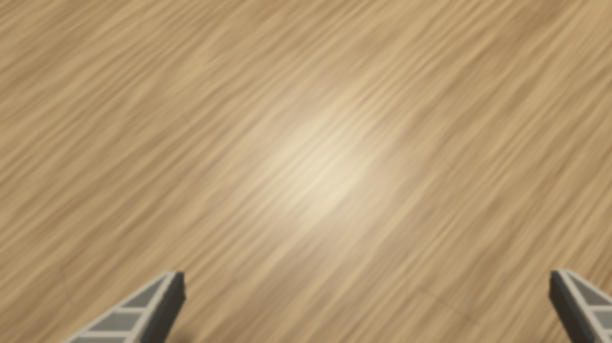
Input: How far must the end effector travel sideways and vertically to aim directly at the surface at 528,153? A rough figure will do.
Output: Pointing the fingers straight at the surface at 528,153 calls for a shift of 2 inches right and 1 inch up.
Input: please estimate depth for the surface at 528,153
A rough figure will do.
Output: The surface at 528,153 has a depth from the camera of 7 inches.
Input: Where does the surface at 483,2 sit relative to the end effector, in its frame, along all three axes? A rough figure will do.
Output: The gripper-frame move from the fingertips to the surface at 483,2 is 2 inches right, 2 inches up and 3 inches forward.
